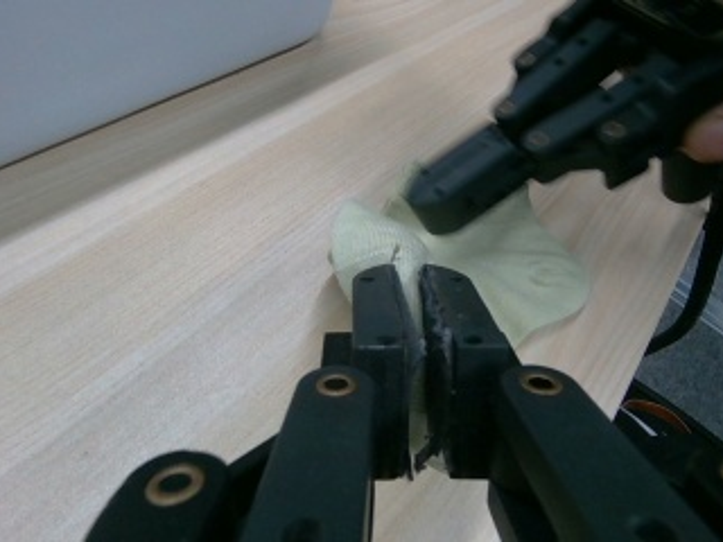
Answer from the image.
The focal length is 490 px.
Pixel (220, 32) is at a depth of 217mm.
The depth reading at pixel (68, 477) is 139mm.
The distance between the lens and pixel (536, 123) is 170mm.
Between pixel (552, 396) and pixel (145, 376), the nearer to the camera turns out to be pixel (552, 396).
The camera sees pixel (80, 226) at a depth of 183mm.
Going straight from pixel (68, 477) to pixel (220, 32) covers 183mm.
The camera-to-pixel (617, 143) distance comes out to 148mm.
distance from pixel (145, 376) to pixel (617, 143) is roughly 166mm
